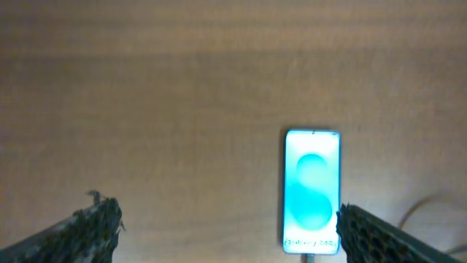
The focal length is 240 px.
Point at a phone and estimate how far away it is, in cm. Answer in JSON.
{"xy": [311, 154], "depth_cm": 31.6}
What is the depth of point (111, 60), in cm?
32.6
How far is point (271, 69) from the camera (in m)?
0.333
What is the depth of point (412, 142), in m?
0.332
